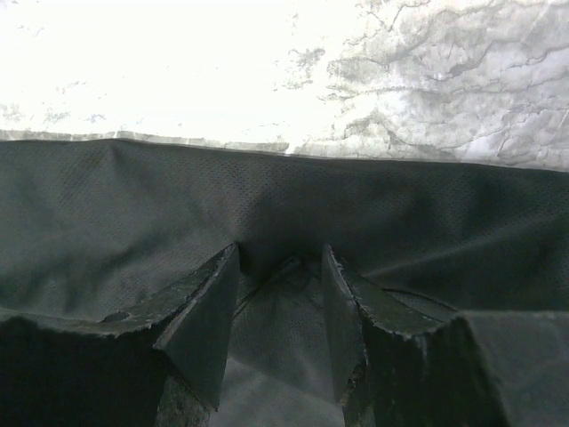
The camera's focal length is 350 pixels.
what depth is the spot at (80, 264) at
The depth is 17.8 cm.
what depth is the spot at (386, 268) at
The depth is 15.3 cm.
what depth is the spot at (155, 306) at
The depth is 8.4 cm.
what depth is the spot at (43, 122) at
The depth is 15.7 cm.
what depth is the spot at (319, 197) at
The depth is 14.6 cm.
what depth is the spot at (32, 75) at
The depth is 14.9 cm.
